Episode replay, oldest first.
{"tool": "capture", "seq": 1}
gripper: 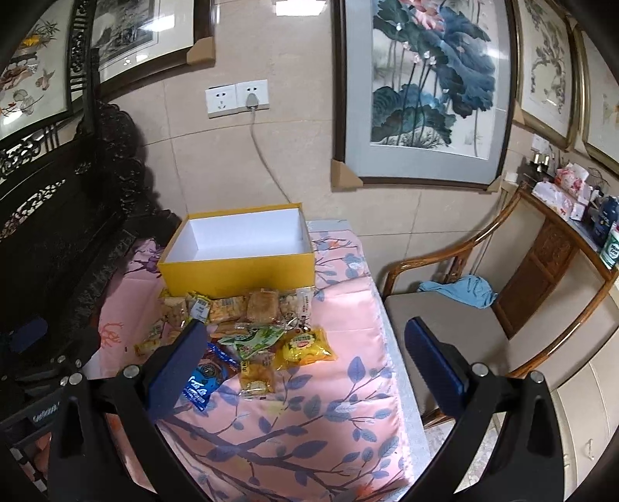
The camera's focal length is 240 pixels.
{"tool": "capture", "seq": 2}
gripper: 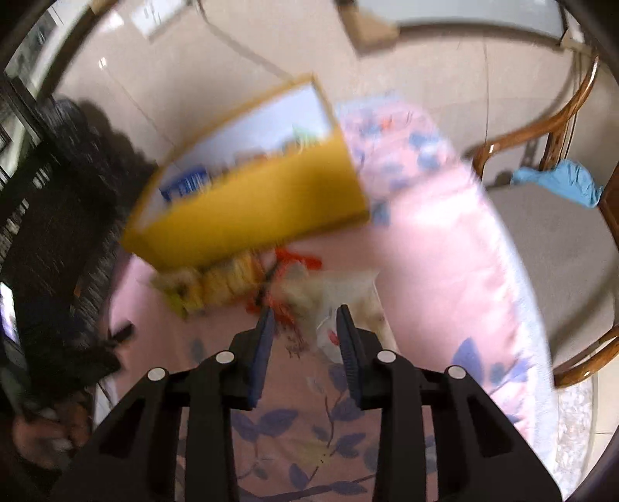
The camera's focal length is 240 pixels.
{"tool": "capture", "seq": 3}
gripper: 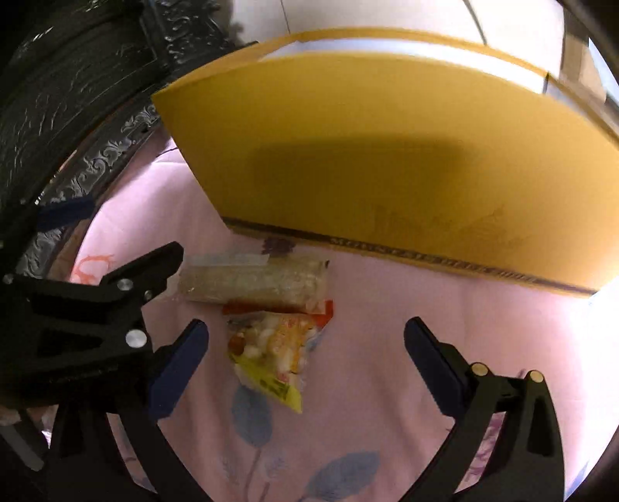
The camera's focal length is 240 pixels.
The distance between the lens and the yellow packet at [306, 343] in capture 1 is 38.1 centimeters.
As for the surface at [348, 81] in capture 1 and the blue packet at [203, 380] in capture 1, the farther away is the surface at [348, 81] in capture 1.
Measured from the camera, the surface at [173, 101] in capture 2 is 38.2 centimeters away.
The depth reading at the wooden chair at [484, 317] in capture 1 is 69.9 centimeters.
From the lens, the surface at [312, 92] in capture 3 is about 7.1 centimeters away.
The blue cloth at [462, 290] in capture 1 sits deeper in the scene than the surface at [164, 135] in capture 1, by 25.7 centimeters.
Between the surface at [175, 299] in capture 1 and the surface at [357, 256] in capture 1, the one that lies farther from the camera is the surface at [357, 256] in capture 1.
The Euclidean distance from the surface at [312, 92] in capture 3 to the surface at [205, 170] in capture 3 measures 8.6 centimeters.
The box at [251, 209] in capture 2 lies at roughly 22.6 centimeters from the camera.
